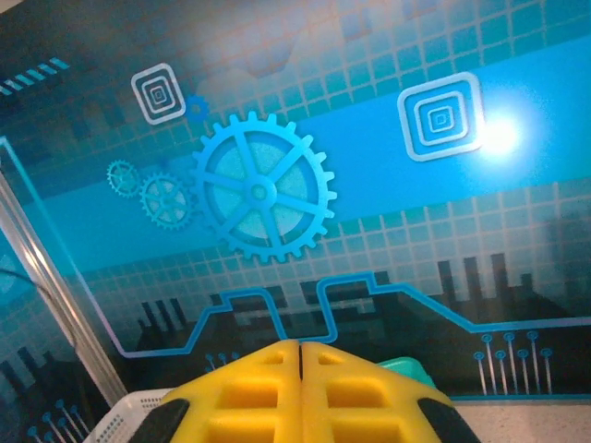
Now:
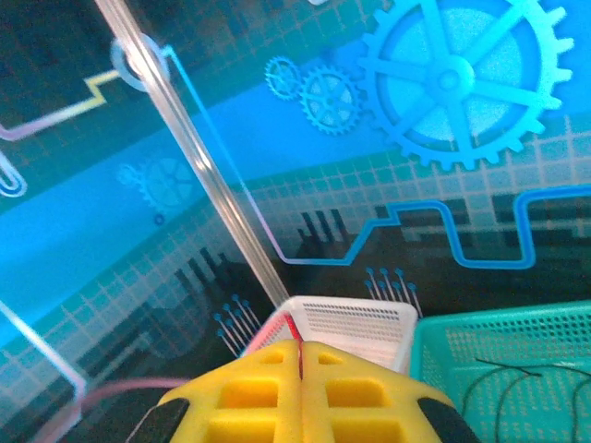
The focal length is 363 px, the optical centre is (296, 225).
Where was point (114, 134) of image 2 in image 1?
out of view
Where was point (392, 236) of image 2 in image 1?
[227, 322]
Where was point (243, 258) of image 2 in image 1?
[75, 357]
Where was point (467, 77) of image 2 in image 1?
[272, 191]
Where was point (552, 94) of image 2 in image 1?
[328, 207]
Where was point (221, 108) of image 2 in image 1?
[58, 200]
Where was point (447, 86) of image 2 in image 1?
[258, 196]
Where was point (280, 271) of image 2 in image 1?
[118, 367]
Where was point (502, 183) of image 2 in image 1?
[306, 272]
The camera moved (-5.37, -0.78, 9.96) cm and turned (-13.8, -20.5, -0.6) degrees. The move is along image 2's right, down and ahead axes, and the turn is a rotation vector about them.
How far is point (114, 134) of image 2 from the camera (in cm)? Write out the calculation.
Same point in image 1: out of view, so can't triangulate
Depth ~ 77.1 cm
